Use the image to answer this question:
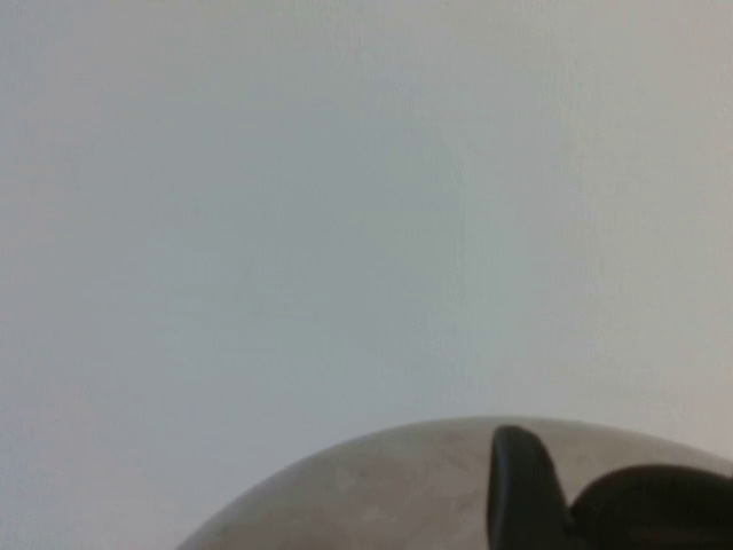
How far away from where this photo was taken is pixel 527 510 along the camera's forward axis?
0.088m

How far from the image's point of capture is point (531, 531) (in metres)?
0.084
